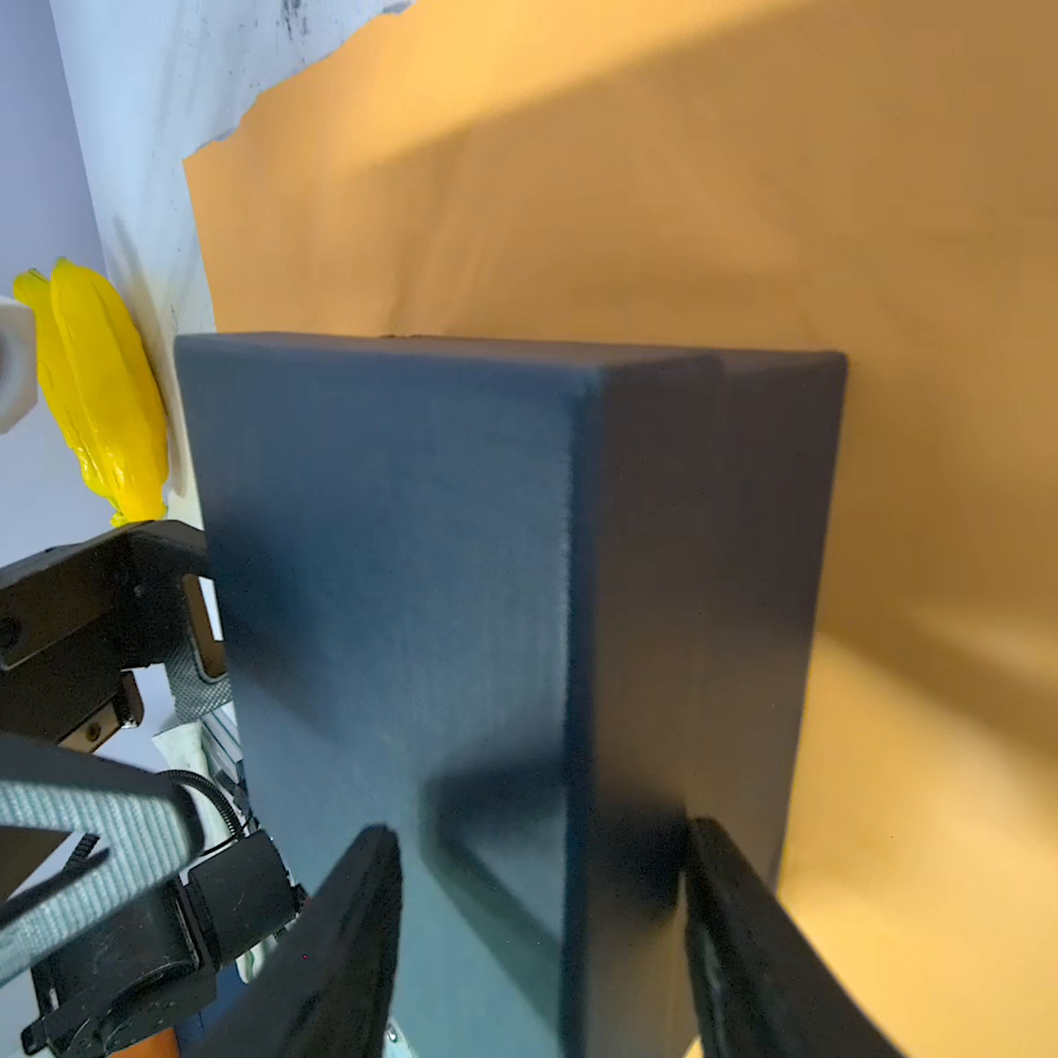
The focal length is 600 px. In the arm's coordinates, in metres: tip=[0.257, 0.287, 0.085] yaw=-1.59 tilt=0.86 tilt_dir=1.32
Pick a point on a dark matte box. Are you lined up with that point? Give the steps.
Dark matte box: at (517, 534)
Going straight down, the gripper lands at: (525, 852)
Error right in the image: about 0.007 m
Error up in the image: about 0.052 m
Image right, in the arm's axes = (cos(yaw), sin(yaw)) = (cos(-1.59), sin(-1.59)) = (-0.019, -1.000)
Image up, in the arm's axes = (-sin(yaw), cos(yaw)) = (1.000, -0.019)
Move = error right * image right + error up * image up = 0.007 * (-0.019, -1.000) + 0.052 * (1.000, -0.019) = (0.052, -0.008) m
Goal = tip + move = (0.257, 0.287) + (0.052, -0.008) = (0.309, 0.279) m
Distance to move = sqrt(0.052^2 + (-0.008)^2) = 0.053 m
Lined up (within 0.02 m)? 0.053 >= 0.02, so no
